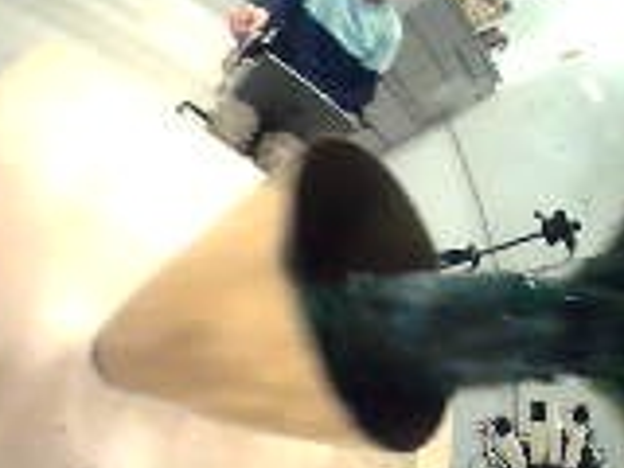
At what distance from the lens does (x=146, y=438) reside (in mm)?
205

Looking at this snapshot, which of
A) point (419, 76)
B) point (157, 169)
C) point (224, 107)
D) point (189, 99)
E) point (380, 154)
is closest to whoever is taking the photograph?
point (157, 169)

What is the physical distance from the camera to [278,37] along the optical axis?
99.9cm

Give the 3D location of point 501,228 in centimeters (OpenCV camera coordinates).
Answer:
(100.9, -5.7, 143.7)

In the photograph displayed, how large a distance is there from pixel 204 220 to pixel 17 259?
223 mm

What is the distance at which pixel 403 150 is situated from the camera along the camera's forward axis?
2306mm

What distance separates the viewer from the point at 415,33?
1.655 meters

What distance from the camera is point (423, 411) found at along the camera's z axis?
0.088 m

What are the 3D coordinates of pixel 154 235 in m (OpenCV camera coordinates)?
(-0.177, -0.002, 0.299)

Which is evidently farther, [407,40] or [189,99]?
[407,40]

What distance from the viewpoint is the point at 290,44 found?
0.976 m

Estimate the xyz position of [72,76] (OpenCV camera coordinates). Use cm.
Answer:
(-29.8, -22.1, 27.9)

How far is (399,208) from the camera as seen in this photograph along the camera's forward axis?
0.441ft

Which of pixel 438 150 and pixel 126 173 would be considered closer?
pixel 126 173

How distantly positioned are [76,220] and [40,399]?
0.578ft

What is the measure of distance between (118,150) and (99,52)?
52.70 inches

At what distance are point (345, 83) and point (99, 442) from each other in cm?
120.7

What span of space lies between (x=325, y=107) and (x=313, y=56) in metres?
0.415

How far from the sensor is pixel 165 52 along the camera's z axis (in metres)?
1.389

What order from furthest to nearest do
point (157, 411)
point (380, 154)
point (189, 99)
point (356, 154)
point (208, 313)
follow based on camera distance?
point (380, 154) > point (189, 99) > point (157, 411) > point (356, 154) > point (208, 313)

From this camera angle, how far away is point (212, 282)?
0.076 m

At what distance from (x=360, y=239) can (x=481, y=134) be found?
2.112 meters

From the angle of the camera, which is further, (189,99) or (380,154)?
(380,154)
